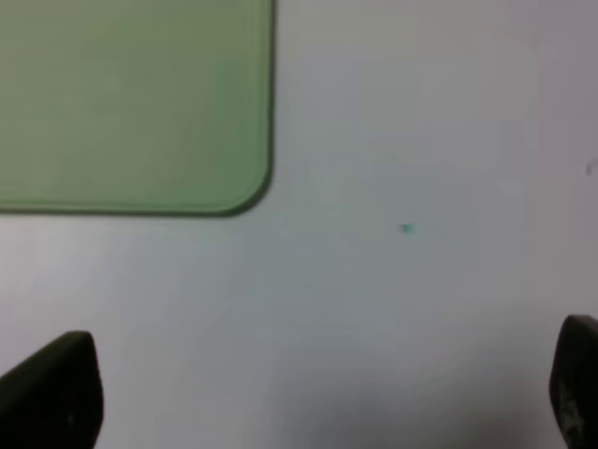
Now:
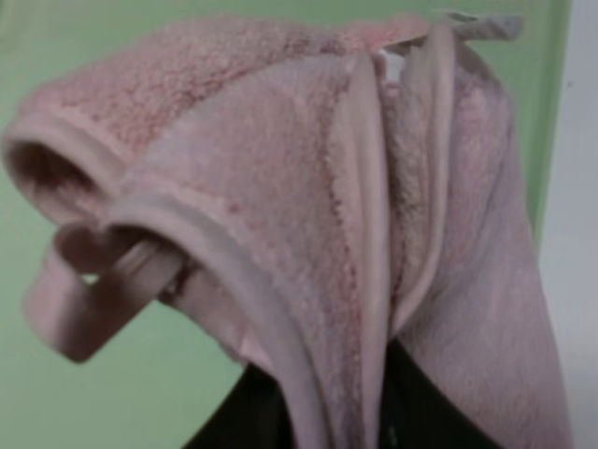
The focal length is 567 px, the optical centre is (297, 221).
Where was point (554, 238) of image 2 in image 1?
out of view
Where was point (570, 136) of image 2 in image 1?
out of view
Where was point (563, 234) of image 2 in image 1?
out of view
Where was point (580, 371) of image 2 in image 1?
out of view
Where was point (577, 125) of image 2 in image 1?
out of view
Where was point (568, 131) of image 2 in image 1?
out of view
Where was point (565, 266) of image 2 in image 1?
out of view
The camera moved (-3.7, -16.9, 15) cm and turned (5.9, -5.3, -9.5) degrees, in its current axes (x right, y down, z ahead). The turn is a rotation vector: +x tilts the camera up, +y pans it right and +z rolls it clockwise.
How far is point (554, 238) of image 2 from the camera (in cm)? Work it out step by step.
In image 1: out of view, so can't triangulate
Depth by eye ≈ 22.9 cm
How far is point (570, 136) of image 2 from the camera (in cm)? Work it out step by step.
In image 1: out of view, so can't triangulate
Depth by eye ≈ 23.8 cm
